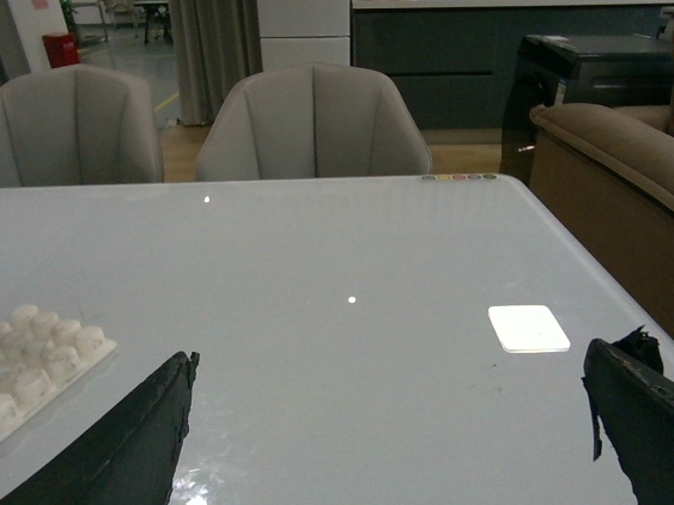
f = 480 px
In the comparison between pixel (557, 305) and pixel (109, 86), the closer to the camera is pixel (557, 305).
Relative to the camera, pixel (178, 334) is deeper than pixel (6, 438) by 12 cm.
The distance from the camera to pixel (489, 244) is 68 cm.
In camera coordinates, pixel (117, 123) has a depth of 97 cm.
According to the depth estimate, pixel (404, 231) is 72 cm from the camera.
